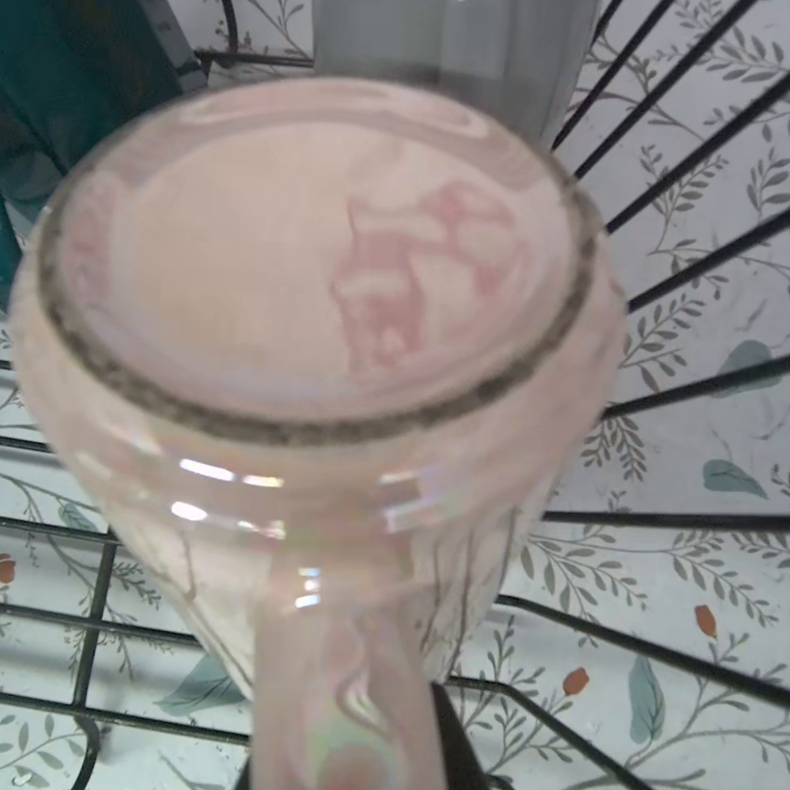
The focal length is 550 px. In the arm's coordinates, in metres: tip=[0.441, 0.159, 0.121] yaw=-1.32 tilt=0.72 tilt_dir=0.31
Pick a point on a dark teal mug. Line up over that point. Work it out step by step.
Dark teal mug: pixel (9, 36)
Spot straight below the gripper: (379, 635)
Offset right in the picture ≈ -0.085 m
Offset up in the picture ≈ 0.133 m
Picture right, in the arm's axes = (cos(yaw), sin(yaw)) = (cos(-1.32), sin(-1.32)) = (0.248, -0.969)
Picture up, in the arm's axes = (-sin(yaw), cos(yaw)) = (0.969, 0.248)
Move = offset right × picture right + offset up × picture up = -0.085 × (0.248, -0.969) + 0.133 × (0.969, 0.248) = (0.108, 0.115) m
Goal = tip + move = (0.441, 0.159) + (0.108, 0.115) = (0.549, 0.274) m
Length of the move = √(0.108² + 0.115²) = 0.158 m
Lined up before the move (within 0.02 m)? 0.158 ≥ 0.02, so no
